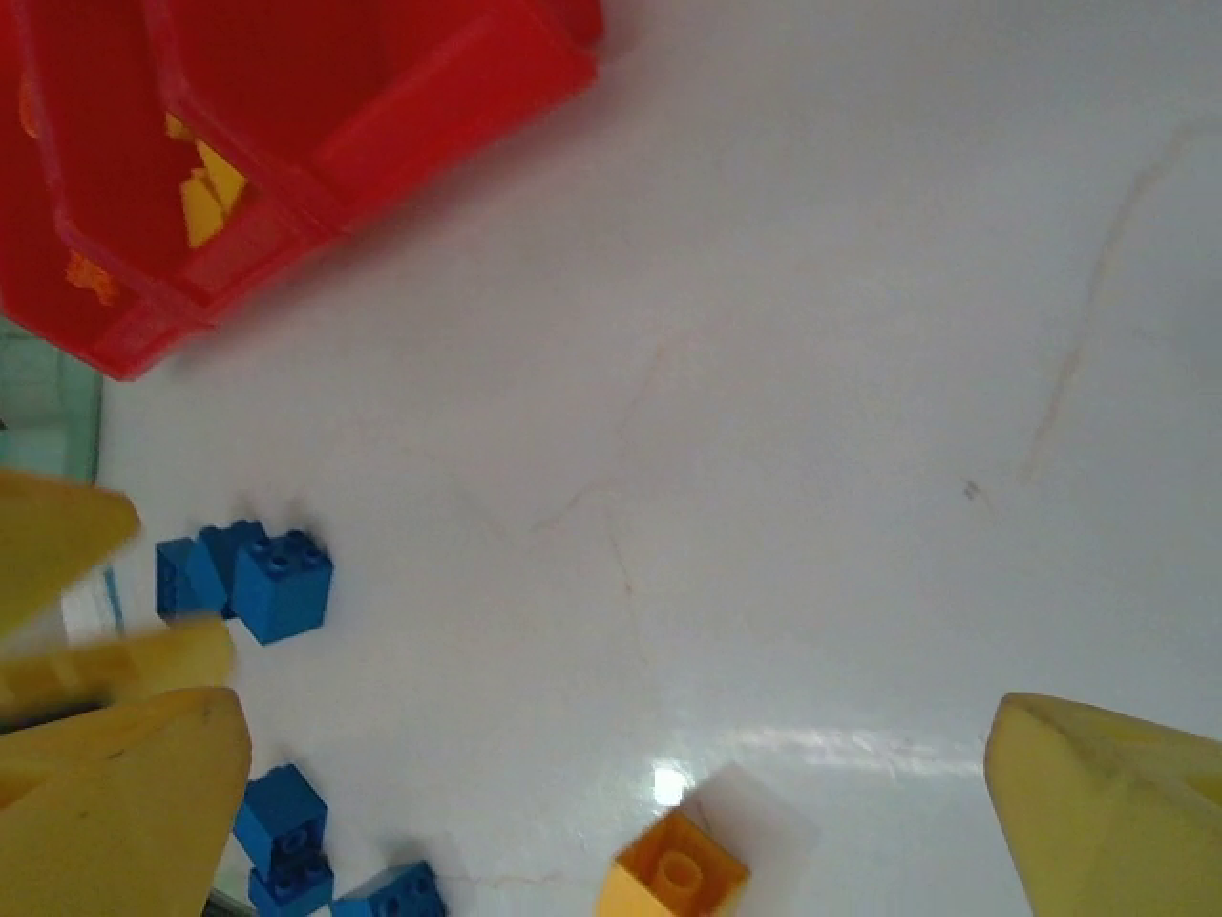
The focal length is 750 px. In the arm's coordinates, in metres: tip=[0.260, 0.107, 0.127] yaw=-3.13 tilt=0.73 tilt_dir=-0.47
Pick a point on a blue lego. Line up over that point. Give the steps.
Blue lego: at (281, 816)
Where the gripper would land: (910, 542)
Offset right in the image ~ -0.295 m
Offset up in the image ~ -0.193 m
Image right, in the arm's axes = (cos(yaw), sin(yaw)) = (cos(-3.13), sin(-3.13)) = (-1.000, -0.012)
Image up, in the arm's axes = (-sin(yaw), cos(yaw)) = (0.012, -1.000)
Move = offset right * image right + offset up * image up = -0.295 * (-1.000, -0.012) + (-0.193) * (0.012, -1.000) = (0.293, 0.197) m
Target = tip + move = (0.260, 0.107) + (0.293, 0.197) = (0.553, 0.304) m
Distance to move = sqrt(0.293**2 + 0.197**2) = 0.353 m
Already lined up (within 0.02 m)? 0.353 >= 0.02, so no
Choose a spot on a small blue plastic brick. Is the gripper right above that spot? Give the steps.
Small blue plastic brick: at (281, 577)
Where the gripper would land: (910, 542)
Offset right in the image ~ -0.265 m
Offset up in the image ~ -0.057 m
Image right, in the arm's axes = (cos(yaw), sin(yaw)) = (cos(-3.13), sin(-3.13)) = (-1.000, -0.012)
Image up, in the arm's axes = (-sin(yaw), cos(yaw)) = (0.012, -1.000)
Move = offset right * image right + offset up * image up = -0.265 * (-1.000, -0.012) + (-0.057) * (0.012, -1.000) = (0.264, 0.060) m
Target = tip + move = (0.260, 0.107) + (0.264, 0.060) = (0.524, 0.167) m
Distance to move = sqrt(0.264**2 + 0.060**2) = 0.271 m
Lined up (within 0.02 m)? 0.271 >= 0.02, so no
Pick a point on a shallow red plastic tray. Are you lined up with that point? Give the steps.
Shallow red plastic tray: at (337, 100)
Where the gripper would land: (910, 542)
Offset right in the image ~ -0.196 m
Offset up in the image ~ 0.133 m
Image right, in the arm's axes = (cos(yaw), sin(yaw)) = (cos(-3.13), sin(-3.13)) = (-1.000, -0.012)
Image up, in the arm's axes = (-sin(yaw), cos(yaw)) = (0.012, -1.000)
Move = offset right * image right + offset up * image up = -0.196 * (-1.000, -0.012) + 0.133 * (0.012, -1.000) = (0.198, -0.131) m
Target = tip + move = (0.260, 0.107) + (0.198, -0.131) = (0.458, -0.024) m
Distance to move = sqrt(0.198**2 + (-0.131)**2) = 0.237 m
Lined up (within 0.02 m)? 0.237 >= 0.02, so no
